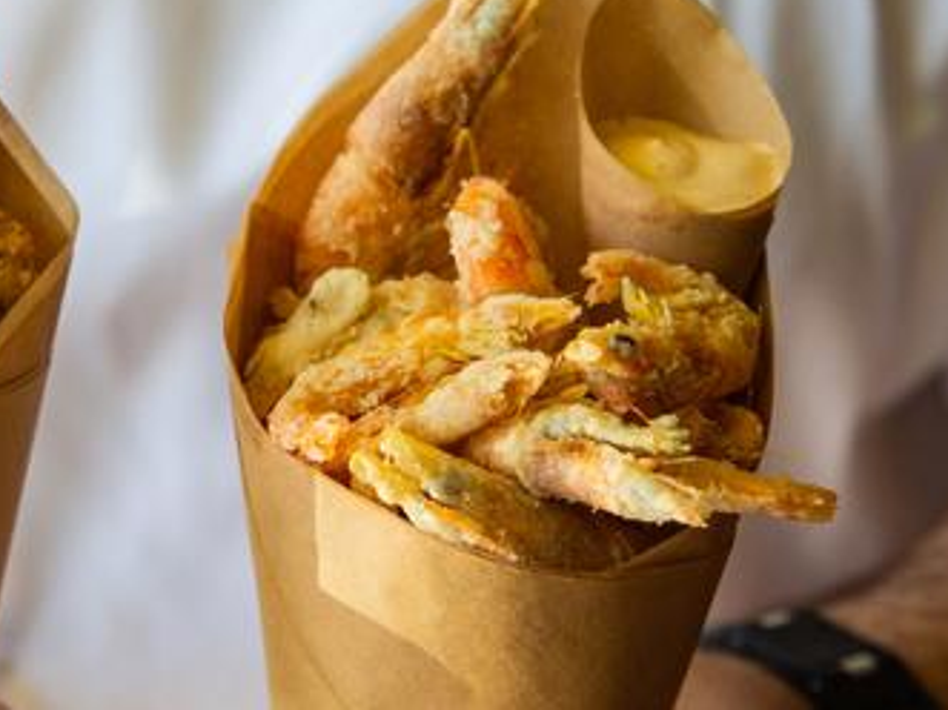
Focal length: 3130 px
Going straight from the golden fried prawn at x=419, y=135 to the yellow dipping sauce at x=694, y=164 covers five centimetres.
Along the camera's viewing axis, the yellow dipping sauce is fifty-five centimetres out.
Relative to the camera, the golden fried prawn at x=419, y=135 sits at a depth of fifty-five centimetres.
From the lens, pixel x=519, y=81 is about fifty-seven centimetres away.
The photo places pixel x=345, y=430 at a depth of fifty centimetres.
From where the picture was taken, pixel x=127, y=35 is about seventy-one centimetres away.
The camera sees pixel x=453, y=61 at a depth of fifty-five centimetres.
